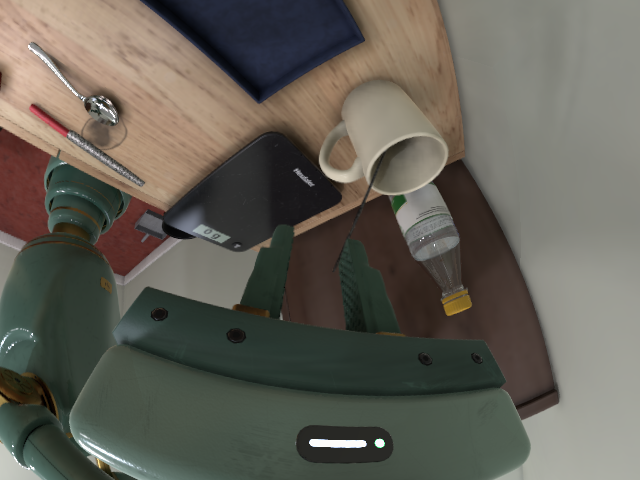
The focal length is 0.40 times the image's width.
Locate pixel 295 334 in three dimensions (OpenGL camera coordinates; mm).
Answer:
(-6, -24, -61)

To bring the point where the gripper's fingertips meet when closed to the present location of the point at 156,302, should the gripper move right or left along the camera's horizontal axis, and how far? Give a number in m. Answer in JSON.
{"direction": "left", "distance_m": 0.041}

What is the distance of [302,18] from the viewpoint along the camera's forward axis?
151 millimetres

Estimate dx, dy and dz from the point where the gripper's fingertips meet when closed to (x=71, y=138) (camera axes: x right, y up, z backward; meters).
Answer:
(-0.267, 0.114, -0.014)

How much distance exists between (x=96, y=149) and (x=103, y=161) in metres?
0.019

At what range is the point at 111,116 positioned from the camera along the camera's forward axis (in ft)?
0.565

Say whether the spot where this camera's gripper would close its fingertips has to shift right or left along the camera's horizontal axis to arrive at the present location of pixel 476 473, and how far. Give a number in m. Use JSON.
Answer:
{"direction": "right", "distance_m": 0.035}

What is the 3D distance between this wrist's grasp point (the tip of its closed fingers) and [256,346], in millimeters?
101

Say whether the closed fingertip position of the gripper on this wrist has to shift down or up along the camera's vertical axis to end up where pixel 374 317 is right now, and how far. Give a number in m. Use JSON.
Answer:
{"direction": "down", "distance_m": 0.025}

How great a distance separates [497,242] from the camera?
0.314 m

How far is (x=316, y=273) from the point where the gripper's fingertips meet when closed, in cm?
30.7

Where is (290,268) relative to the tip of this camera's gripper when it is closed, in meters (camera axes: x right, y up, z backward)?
(-0.055, -0.051, -0.334)

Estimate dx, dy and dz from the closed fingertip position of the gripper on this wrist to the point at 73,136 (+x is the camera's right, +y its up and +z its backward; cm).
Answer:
(-26.4, 11.5, -1.4)

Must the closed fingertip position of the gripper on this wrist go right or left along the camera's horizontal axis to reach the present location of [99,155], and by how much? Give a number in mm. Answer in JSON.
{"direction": "left", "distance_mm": 249}

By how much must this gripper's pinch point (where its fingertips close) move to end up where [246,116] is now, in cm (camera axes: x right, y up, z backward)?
(-7.3, 13.0, -7.9)

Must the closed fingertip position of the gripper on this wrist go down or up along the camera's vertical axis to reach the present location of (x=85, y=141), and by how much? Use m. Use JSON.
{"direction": "up", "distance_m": 0.112}

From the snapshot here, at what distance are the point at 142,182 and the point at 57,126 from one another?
0.136 metres

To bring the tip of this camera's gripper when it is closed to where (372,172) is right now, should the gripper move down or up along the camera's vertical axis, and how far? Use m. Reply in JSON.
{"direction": "up", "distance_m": 0.070}

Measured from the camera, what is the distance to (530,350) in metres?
0.241
